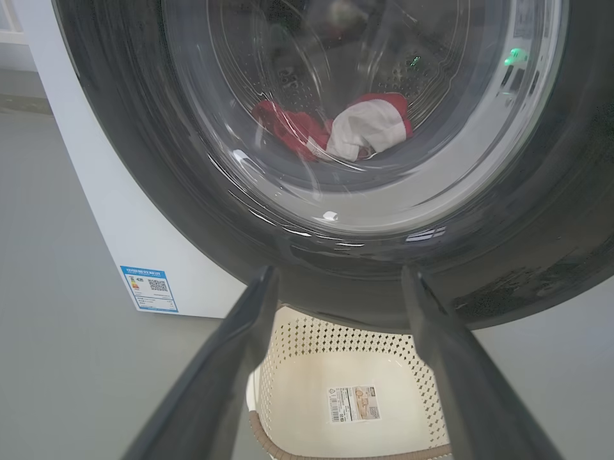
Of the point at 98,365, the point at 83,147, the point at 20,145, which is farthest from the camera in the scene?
the point at 20,145

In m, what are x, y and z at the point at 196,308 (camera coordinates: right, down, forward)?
(-0.173, 0.125, 0.506)

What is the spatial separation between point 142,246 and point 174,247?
0.138 feet

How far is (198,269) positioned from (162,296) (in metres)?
0.09

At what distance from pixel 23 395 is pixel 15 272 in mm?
243

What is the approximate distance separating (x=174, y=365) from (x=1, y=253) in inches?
16.14

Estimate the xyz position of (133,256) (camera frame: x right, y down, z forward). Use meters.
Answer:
(-0.233, 0.037, 0.444)

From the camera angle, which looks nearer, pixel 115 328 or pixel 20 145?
pixel 115 328

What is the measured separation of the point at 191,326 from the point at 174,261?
0.15m

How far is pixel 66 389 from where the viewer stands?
17.39 inches

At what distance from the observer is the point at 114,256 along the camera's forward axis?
17.61 inches

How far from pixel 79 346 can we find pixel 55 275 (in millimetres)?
166

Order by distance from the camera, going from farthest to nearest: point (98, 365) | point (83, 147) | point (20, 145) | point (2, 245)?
point (20, 145) → point (2, 245) → point (98, 365) → point (83, 147)

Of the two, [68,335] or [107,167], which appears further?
[68,335]

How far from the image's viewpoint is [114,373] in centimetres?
46.5

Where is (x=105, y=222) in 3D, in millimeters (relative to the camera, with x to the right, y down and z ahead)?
(-249, -9, 411)

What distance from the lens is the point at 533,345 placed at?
0.57 m

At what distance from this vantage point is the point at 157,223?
15.88 inches

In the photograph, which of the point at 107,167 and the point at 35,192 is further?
the point at 35,192

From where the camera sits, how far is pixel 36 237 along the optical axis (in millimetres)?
636

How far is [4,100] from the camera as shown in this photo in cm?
93.6

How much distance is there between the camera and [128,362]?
0.48 metres

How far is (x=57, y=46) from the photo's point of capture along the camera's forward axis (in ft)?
0.95
